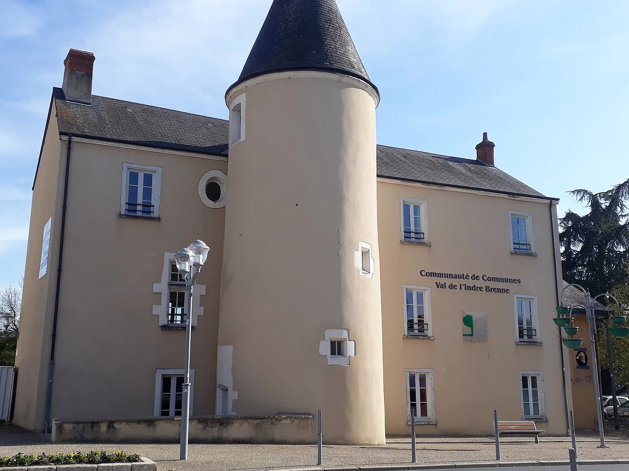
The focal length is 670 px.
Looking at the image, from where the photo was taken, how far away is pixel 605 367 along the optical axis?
35211 millimetres

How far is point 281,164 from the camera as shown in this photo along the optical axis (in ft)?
57.3

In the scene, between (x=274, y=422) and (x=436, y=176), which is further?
(x=436, y=176)

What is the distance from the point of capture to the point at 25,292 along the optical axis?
75.1 ft

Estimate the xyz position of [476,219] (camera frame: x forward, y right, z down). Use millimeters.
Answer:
(23290, 5530, -555)

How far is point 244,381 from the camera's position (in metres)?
16.8

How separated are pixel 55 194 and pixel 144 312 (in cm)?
404

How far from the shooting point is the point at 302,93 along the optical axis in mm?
17638

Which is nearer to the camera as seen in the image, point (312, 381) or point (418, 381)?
point (312, 381)

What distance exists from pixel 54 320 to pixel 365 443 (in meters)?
8.31

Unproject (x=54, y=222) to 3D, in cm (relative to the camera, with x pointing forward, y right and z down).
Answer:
(1748, -686, -35)

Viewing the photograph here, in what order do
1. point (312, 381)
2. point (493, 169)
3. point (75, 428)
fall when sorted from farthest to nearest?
point (493, 169), point (312, 381), point (75, 428)

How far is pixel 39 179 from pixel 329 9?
11.5 metres

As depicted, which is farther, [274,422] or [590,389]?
[590,389]

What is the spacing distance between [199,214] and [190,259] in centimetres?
696

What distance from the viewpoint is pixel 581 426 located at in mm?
26711

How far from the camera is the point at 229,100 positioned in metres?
19.4

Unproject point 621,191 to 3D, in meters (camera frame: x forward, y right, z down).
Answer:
(39.84, 17.86, -2.60)

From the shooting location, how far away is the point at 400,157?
80.3 feet

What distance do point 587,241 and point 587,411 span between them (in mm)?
15237

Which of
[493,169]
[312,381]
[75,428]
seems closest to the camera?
[75,428]

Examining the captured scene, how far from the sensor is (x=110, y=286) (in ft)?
58.2

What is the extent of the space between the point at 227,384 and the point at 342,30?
10.3 metres
